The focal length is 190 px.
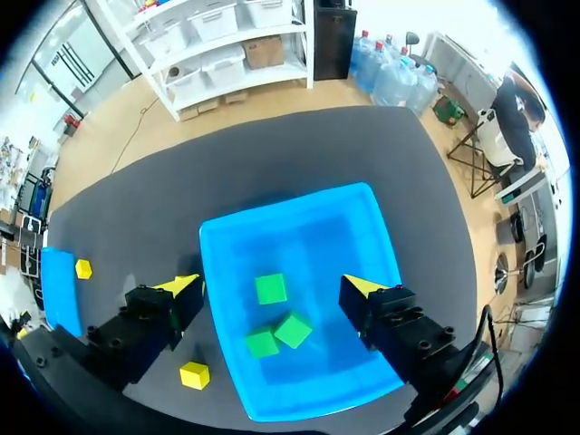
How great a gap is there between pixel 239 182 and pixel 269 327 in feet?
0.627

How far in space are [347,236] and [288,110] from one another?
1.246 m

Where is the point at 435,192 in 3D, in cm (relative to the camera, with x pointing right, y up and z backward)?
(24.8, 3.1, -22.7)

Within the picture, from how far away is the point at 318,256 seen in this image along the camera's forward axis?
0.216 m

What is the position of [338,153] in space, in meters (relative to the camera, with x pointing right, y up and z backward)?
(0.086, 0.085, -0.260)

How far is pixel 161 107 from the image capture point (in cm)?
140.6

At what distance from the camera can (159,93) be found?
1.004 metres

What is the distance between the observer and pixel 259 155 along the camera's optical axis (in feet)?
0.889

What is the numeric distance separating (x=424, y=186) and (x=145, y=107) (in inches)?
92.69

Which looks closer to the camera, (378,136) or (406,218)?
(406,218)

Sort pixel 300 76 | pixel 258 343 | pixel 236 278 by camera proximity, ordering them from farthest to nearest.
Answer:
pixel 300 76 > pixel 236 278 > pixel 258 343

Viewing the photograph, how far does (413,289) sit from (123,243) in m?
0.462

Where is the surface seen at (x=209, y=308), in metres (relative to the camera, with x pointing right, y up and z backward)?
(-0.089, -0.125, -0.213)

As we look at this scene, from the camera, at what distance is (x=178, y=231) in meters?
0.250

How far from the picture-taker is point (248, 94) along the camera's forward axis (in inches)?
50.97

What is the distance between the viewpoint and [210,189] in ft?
0.864

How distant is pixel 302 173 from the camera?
255 mm

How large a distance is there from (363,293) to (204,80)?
1501mm

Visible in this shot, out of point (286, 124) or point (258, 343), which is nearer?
point (258, 343)

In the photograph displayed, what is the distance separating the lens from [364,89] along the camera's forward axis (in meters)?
1.171

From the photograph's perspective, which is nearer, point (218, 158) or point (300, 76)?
point (218, 158)

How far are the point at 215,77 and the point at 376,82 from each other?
113.9cm

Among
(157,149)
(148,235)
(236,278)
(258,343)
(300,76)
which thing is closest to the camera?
(258,343)
